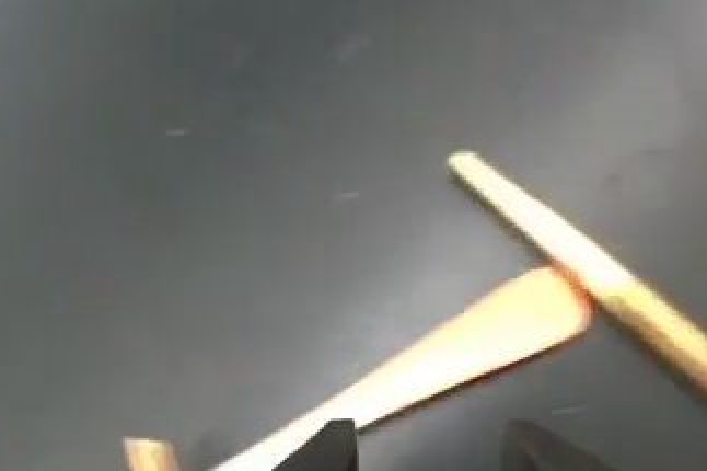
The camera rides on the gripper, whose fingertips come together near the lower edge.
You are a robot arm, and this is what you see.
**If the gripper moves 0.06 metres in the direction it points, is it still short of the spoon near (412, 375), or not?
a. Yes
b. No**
b

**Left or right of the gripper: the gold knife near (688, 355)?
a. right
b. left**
a

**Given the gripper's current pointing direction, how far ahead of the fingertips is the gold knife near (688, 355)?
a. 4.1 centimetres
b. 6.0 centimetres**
a

